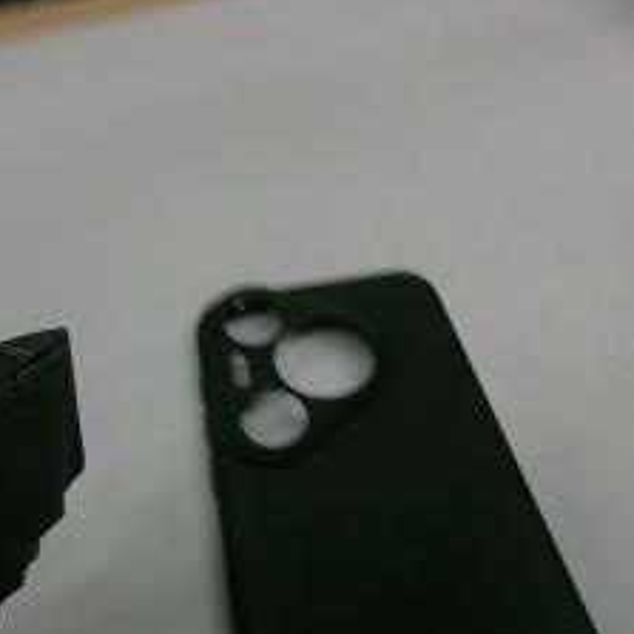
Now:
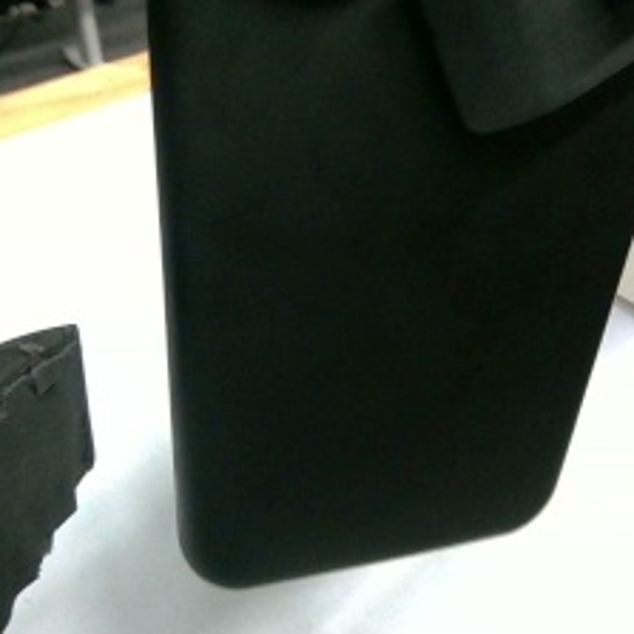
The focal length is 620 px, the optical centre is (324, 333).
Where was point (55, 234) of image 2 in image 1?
[364, 44]
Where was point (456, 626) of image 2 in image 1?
out of view
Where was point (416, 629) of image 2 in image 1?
out of view
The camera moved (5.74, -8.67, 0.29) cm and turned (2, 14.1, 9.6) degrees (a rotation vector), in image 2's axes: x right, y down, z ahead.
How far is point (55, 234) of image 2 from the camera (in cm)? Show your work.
Match in image 1: (364, 44)
Lens distortion: small
Without the rotation = (364, 44) rotated by (-2, -14.1, -9.6) degrees = (163, 74)
Shift in y = 74 - 234 = -160 px
Pixels from centre = 74 - 333 = -259 px
Depth = (focal length * move down - pixels from centre * move ahead) / shift = (620 * (-8.67) - (-259) * 0.29) / (-160) = (-5375.4 - (-75.11)) / (-160) = -5300.29 / (-160) = 33.1 cm
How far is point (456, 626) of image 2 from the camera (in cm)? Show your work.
Match in image 1: out of view, so can't triangulate
Depth by eye ~ 20.5 cm
